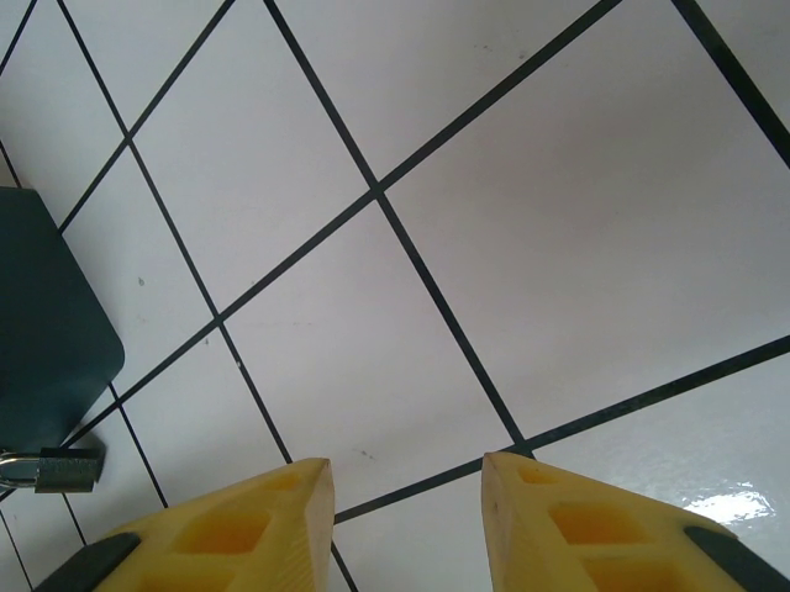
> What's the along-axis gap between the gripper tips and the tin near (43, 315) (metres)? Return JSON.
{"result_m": 0.138}
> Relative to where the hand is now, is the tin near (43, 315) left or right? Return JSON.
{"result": "left"}
